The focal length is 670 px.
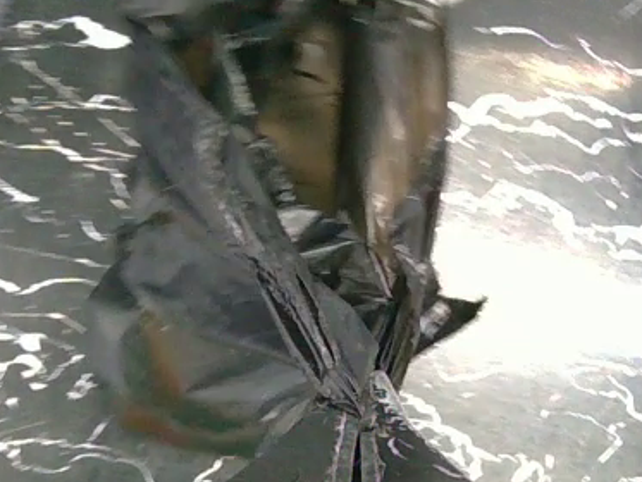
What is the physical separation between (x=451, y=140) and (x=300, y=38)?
21.0cm

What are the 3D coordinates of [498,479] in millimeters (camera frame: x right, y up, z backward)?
(100, -135, -363)

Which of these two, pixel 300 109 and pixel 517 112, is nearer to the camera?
pixel 300 109

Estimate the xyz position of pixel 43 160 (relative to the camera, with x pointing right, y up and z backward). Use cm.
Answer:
(-15.3, 4.4, -38.8)

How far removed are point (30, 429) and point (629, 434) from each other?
0.336 metres

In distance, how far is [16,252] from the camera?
38.2 cm

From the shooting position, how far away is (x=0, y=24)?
1.302ft

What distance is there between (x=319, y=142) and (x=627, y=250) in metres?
0.263

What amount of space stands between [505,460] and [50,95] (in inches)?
12.90

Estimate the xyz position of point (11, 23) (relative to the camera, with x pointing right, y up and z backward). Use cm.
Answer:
(-17.3, 12.1, -39.8)

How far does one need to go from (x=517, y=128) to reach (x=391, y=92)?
0.724 feet

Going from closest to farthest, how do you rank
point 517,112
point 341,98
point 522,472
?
point 341,98 → point 522,472 → point 517,112

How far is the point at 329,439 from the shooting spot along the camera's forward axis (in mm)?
94

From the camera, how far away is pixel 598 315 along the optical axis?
1.229 ft

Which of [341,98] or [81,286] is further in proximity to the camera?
[81,286]

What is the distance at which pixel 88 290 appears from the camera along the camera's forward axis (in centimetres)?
37.8

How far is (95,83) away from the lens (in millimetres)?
393

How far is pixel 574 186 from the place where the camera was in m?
0.384

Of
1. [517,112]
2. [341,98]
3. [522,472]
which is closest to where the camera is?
[341,98]

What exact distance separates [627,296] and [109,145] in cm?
30.7

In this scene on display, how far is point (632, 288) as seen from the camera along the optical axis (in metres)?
0.376

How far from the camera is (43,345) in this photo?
0.375 meters

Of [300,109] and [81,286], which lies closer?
[300,109]
